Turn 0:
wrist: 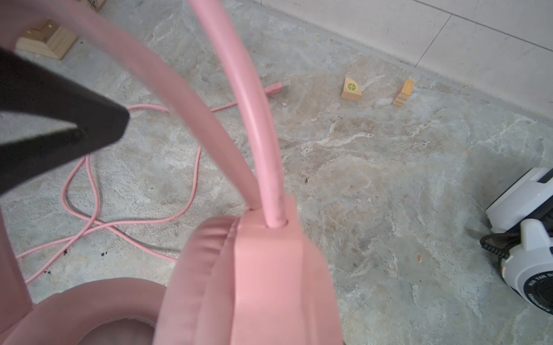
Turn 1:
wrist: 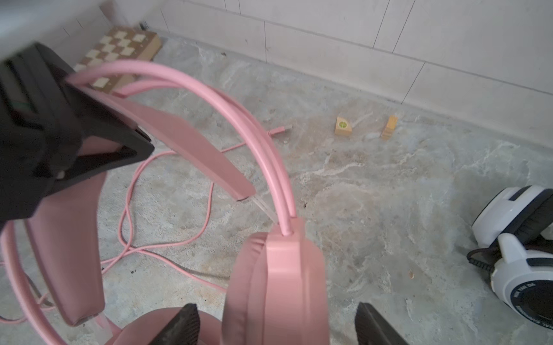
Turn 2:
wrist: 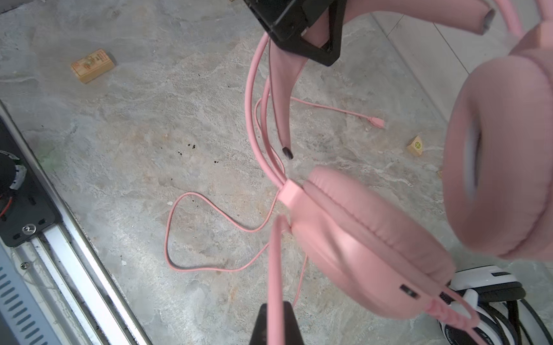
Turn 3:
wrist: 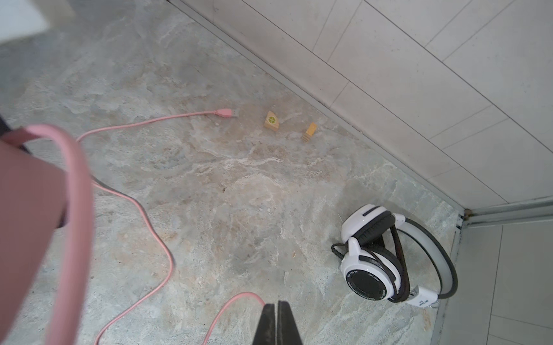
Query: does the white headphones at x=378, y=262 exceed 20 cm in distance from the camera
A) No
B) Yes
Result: B
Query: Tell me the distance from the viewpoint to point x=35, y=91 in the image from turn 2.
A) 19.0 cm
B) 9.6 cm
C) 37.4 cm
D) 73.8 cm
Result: C
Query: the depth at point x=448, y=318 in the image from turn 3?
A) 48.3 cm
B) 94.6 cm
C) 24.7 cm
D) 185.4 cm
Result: A
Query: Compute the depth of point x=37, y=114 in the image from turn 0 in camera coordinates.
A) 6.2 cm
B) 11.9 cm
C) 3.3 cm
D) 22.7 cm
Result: A
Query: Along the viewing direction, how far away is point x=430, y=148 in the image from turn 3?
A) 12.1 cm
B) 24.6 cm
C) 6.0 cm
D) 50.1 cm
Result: D
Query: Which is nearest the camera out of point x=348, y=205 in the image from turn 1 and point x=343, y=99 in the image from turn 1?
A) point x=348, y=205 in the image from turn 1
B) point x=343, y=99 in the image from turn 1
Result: A
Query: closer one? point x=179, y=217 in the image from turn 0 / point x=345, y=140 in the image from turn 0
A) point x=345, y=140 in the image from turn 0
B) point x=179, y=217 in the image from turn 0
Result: B
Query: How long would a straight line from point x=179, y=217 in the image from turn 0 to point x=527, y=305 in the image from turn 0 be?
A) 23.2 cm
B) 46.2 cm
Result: B
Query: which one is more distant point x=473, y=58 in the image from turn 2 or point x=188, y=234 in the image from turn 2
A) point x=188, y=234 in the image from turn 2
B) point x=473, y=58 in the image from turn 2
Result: B
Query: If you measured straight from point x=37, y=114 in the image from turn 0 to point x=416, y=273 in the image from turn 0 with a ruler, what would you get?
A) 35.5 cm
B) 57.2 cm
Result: A
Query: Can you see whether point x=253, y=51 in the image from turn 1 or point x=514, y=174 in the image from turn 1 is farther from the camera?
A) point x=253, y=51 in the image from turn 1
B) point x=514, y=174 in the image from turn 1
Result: A
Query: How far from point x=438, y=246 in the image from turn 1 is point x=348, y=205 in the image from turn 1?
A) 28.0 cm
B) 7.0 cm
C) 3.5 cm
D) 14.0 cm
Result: D
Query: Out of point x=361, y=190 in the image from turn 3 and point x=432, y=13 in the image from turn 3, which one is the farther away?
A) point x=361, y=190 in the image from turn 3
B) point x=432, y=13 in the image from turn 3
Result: A
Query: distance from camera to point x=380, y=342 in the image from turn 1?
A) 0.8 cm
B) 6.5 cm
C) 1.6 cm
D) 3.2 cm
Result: B
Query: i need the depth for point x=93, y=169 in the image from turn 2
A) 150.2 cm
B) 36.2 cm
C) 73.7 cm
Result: B
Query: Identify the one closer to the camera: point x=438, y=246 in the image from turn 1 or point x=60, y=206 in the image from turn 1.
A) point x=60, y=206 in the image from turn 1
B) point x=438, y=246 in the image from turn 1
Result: A
